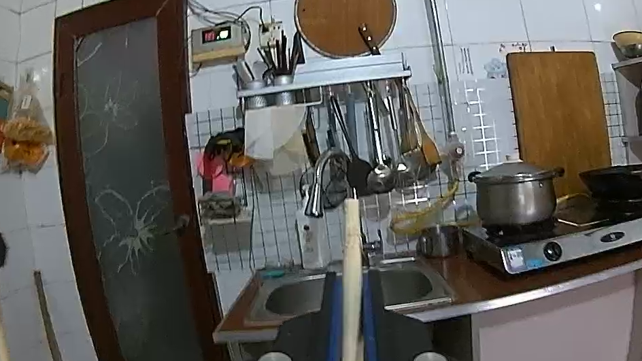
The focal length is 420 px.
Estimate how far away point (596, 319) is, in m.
1.00
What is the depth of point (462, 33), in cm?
148.9
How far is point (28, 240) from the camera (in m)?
1.44
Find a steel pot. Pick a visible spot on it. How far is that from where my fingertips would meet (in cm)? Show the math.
Where the fingertips would meet: at (352, 288), depth ≈ 12.9 cm
Steel pot: at (515, 193), depth ≈ 110.1 cm
Ahead = object depth − fingertip depth = 110.1 − 12.9 = 97.2 cm
Right of the fingertips ≈ 45.9 cm
Down from the fingertips ≈ 2.0 cm
Total distance = √(ahead² + right² + down²) = √(97.2² + 45.9² + 2.0²) = 107.5 cm
